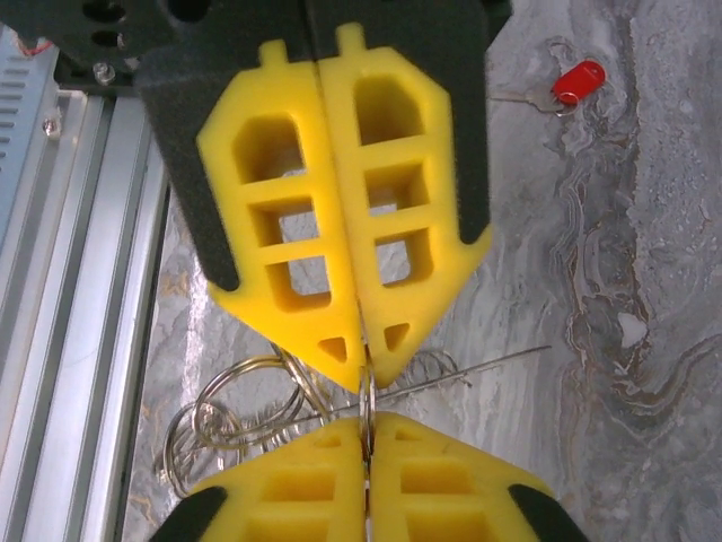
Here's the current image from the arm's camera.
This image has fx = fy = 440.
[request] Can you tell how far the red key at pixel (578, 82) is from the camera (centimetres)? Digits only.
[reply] 31.6
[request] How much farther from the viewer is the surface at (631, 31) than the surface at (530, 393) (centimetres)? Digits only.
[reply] 8.4
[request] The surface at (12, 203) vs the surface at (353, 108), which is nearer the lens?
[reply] surface at (353, 108)
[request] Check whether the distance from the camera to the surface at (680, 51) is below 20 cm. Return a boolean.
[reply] False
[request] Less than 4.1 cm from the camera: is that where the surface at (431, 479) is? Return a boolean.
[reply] False
